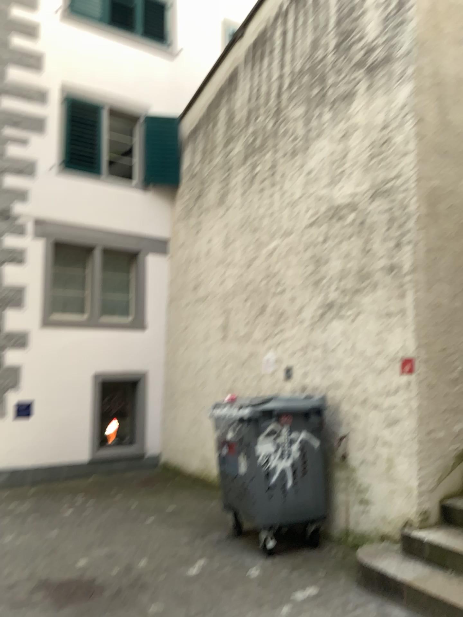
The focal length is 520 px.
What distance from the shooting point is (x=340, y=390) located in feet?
15.5

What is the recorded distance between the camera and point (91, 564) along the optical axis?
4.45 meters

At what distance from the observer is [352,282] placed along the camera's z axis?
4684 mm

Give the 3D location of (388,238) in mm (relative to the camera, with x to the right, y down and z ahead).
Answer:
(1306, -571, 4344)

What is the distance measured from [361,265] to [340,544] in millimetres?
2393

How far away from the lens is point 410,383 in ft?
13.2

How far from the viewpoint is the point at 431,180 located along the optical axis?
166 inches

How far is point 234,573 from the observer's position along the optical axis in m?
4.03

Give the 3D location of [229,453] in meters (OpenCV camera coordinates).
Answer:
(-0.03, 1.38, 4.88)

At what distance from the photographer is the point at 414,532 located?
3760mm

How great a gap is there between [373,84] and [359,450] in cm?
326

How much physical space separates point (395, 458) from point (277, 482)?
1.02 m

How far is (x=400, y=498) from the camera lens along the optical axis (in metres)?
3.96

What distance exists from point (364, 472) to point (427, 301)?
1509mm

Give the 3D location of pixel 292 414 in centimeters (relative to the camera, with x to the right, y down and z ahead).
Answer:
(52, 95, 454)

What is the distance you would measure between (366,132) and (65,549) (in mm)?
4768

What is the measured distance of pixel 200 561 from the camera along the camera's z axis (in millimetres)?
4301
